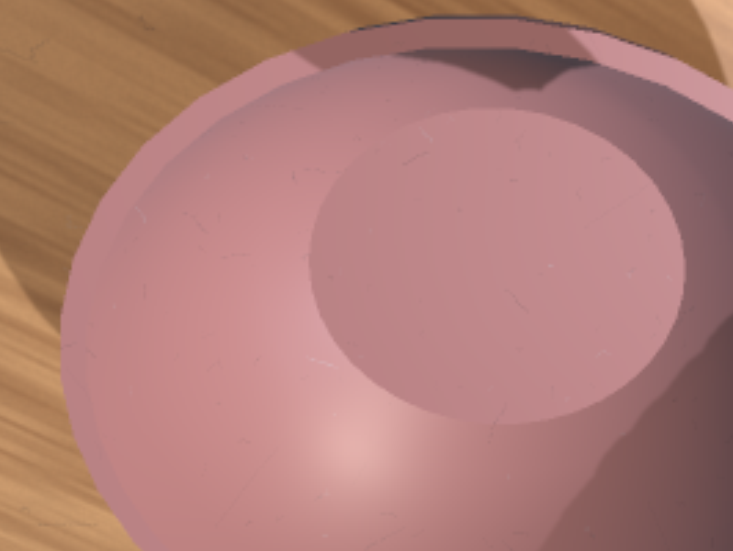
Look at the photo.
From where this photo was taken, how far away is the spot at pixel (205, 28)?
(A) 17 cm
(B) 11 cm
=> A
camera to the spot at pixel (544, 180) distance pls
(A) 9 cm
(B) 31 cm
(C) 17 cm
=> C
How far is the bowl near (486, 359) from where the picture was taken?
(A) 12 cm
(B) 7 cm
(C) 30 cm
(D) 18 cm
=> D
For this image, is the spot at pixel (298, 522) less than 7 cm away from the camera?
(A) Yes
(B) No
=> B
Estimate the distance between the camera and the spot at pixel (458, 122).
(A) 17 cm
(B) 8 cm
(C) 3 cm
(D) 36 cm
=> A
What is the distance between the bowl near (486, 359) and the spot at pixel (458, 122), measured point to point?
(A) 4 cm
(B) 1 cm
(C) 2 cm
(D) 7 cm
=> A
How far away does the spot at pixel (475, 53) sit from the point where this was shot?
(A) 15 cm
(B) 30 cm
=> A
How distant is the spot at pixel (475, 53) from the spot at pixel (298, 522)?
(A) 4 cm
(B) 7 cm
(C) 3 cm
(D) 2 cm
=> B
